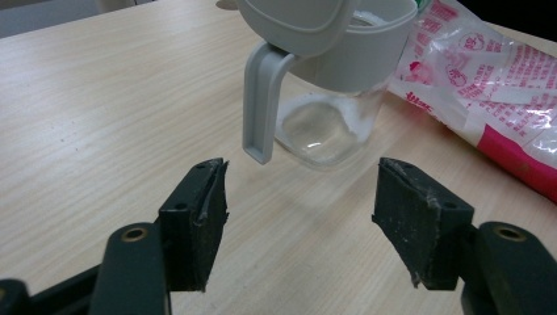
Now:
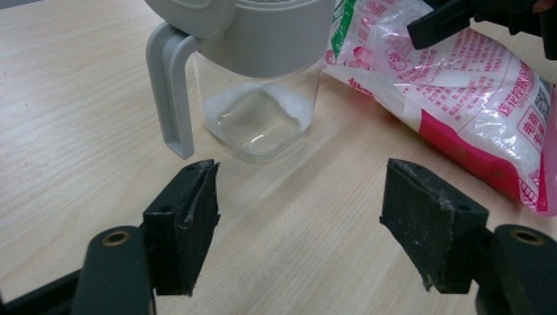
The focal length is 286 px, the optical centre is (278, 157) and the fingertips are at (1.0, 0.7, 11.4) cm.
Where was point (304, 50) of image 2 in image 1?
[380, 67]
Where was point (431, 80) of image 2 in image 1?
[489, 96]
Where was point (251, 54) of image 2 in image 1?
[337, 70]
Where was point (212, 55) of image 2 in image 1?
[296, 70]
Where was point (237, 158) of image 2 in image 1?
[302, 164]
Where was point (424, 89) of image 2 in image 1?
[488, 105]
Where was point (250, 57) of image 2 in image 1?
[335, 73]
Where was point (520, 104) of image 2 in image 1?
out of view
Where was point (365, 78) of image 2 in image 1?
[426, 92]
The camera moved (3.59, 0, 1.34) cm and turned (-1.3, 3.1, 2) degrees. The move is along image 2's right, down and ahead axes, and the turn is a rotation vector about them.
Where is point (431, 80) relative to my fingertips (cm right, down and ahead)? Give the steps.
Same point in image 1: (489, 96)
Lens distortion: small
Without the rotation = (489, 96) rotated by (1.3, -3.1, -2) degrees = (465, 85)
Disparity in x = 465 - 431 = 34 px
Pixels from centre = 465 - 278 = 187 px
Depth = (focal length * move right - pixels from centre * move ahead) / disparity = (286 * 3.59 - 187 * 1.34) / 34 = (1026.74 - 250.58) / 34 = 776.16 / 34 = 22.8 cm
Right of the camera ≈ 12.3 cm
Down from the camera ≈ -6.2 cm
Offset = (right, down, depth) - fingertips = (12.3, -6.2, 22.8) - (1.0, 0.7, 11.4) = (11.3, -6.9, 11.4) cm
Between the fingers? no
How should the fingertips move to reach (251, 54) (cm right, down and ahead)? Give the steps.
Same point in image 1: (337, 70)
Lens distortion: small
Without the rotation = (337, 70) rotated by (1.3, -3.1, -2) degrees = (318, 62)
Disparity in x = 318 - 251 = 67 px
Pixels from centre = 318 - 278 = 40 px
Depth = (focal length * move right - pixels from centre * move ahead) / disparity = (286 * 3.59 - 40 * 1.34) / 67 = (1026.74 - 53.6) / 67 = 973.14 / 67 = 14.5 cm
Right of the camera = (x - centre x) * depth / focal length = (251 - 278) * 14.5 / 286 = -1.4 cm
Down from the camera = (y - centre y) * depth / focal length = (54 - 157) * 14.5 / 286 = -5.2 cm
Offset = (right, down, depth) - fingertips = (-1.4, -5.2, 14.5) - (1.0, 0.7, 11.4) = (-2.4, -5.9, 3.1) cm
Between the fingers? no
